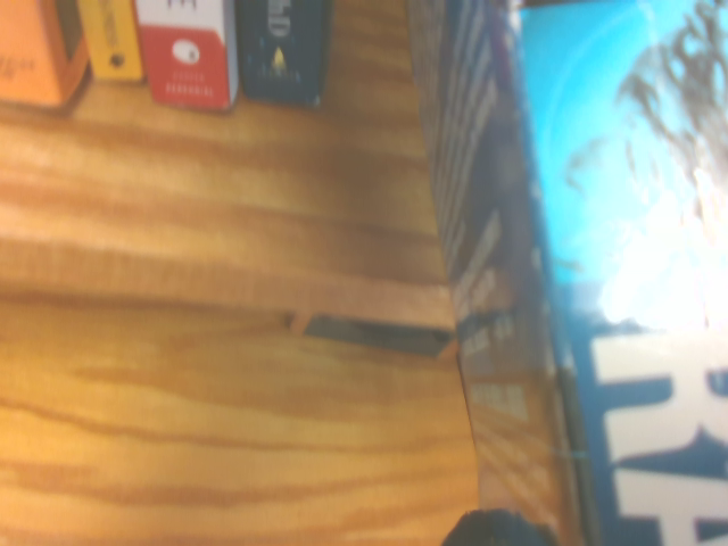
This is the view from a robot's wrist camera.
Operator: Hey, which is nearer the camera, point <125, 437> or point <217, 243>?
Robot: It's point <217, 243>.
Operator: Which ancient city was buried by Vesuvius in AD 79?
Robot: Pompeii was buried when Mount Vesuvius erupted in AD 79.
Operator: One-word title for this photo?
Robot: Bookshelf
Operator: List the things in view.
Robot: Book spines, wooden shelf, large blue glossy-covered item, dark slot-like shape
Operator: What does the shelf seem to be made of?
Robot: The shelf seems to be made of wood with a visible grain.
